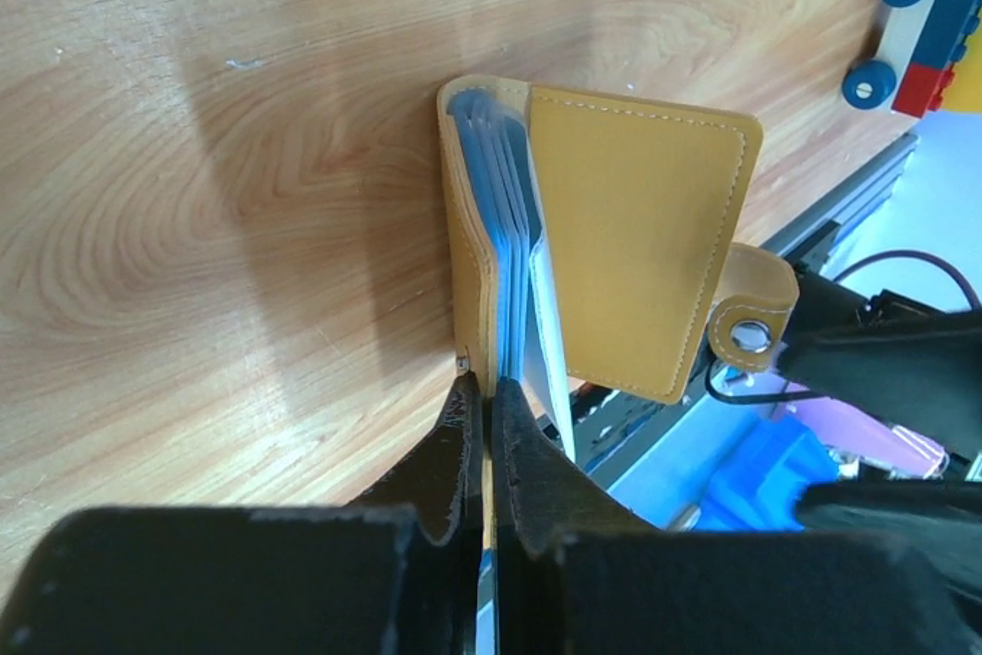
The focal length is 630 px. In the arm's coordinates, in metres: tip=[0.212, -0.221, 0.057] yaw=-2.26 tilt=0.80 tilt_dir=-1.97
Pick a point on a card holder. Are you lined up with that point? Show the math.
Card holder: pixel (642, 164)
Where the gripper would land if it went straight down: (362, 291)
Error right in the picture: about 0.062 m
Error up in the picture: about 0.034 m
Picture right, in the arm's axes = (cos(yaw), sin(yaw)) = (cos(-2.26), sin(-2.26)) = (-0.636, -0.772)
Picture up, in the arm's axes = (-sin(yaw), cos(yaw)) = (0.772, -0.636)
Move = error right * picture right + error up * picture up = 0.062 * (-0.636, -0.772) + 0.034 * (0.772, -0.636) = (-0.013, -0.069) m
Target = tip + move = (0.212, -0.221) + (-0.013, -0.069) = (0.199, -0.290) m
Distance to move = sqrt((-0.013)^2 + (-0.069)^2) = 0.070 m
Lined up (within 0.02 m)? 0.070 >= 0.02, so no
